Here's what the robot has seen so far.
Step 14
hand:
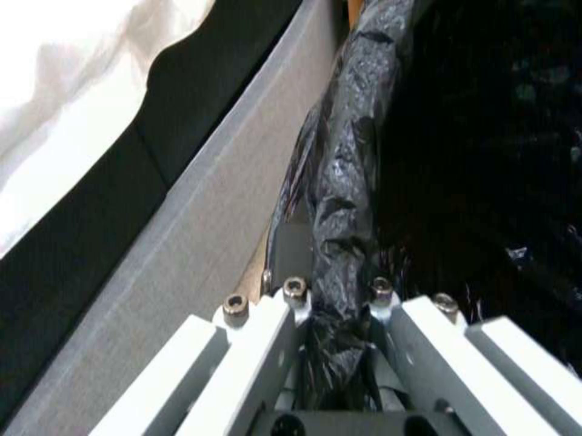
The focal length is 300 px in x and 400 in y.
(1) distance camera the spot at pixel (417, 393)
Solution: 0.083m
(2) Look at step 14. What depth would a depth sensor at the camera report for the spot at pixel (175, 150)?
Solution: 0.437m
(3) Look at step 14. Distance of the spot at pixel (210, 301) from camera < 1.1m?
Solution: yes
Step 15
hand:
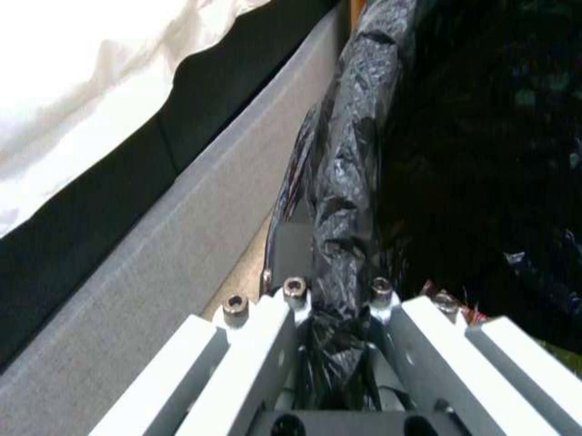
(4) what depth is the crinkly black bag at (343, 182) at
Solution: 0.105m
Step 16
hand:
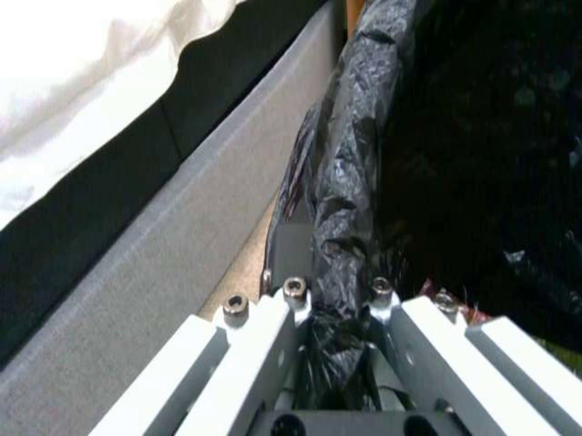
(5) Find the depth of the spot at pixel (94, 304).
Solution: 0.369m
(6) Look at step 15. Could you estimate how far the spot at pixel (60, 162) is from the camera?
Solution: 0.282m
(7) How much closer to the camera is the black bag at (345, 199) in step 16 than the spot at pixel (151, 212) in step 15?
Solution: 0.343m
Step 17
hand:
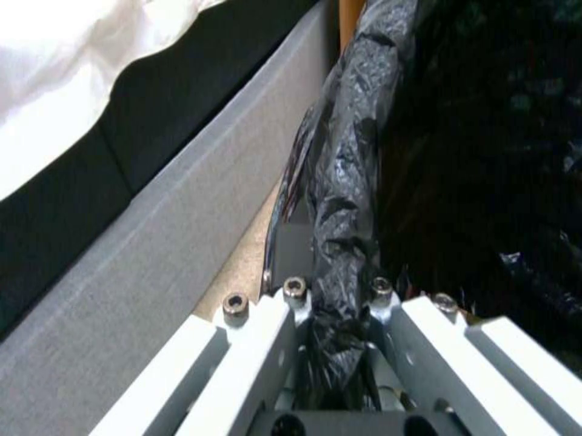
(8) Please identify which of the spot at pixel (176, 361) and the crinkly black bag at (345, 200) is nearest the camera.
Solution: the spot at pixel (176, 361)
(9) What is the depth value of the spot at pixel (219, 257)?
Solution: 0.556m
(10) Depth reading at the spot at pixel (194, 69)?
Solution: 0.489m
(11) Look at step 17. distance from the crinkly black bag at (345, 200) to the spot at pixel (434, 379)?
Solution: 0.049m
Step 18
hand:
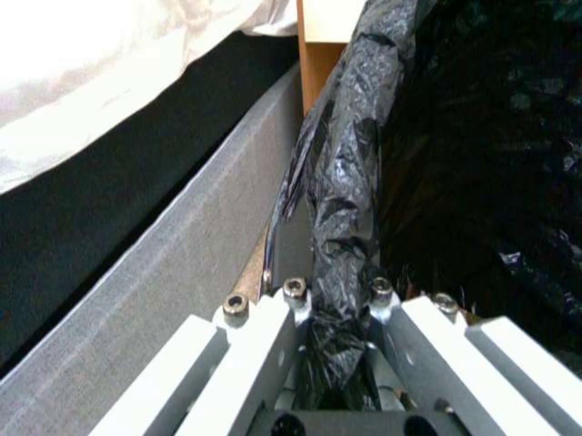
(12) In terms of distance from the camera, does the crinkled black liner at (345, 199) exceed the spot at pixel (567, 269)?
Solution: no
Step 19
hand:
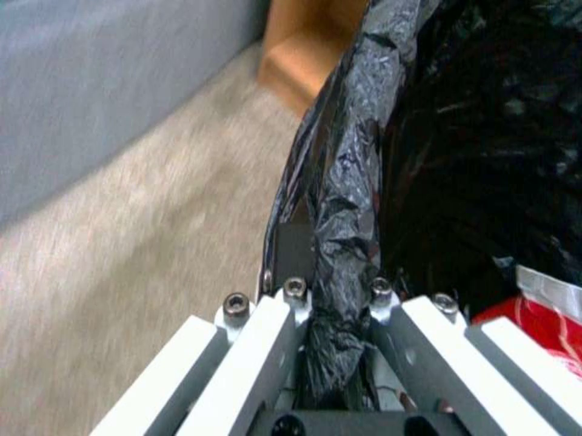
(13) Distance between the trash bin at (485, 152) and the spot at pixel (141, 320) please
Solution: 0.388m
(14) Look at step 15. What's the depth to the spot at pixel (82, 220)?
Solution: 0.357m
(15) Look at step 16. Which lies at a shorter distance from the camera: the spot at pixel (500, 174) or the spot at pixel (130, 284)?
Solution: the spot at pixel (500, 174)
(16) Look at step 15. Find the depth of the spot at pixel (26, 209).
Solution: 0.270m
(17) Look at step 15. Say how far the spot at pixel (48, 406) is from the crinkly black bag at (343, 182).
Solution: 0.421m
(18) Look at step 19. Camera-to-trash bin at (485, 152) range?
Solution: 0.203m
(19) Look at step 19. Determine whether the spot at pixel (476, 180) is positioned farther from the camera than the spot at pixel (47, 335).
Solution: no
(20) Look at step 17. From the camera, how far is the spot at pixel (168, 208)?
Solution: 0.442m
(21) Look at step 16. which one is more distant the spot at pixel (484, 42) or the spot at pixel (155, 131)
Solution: the spot at pixel (155, 131)
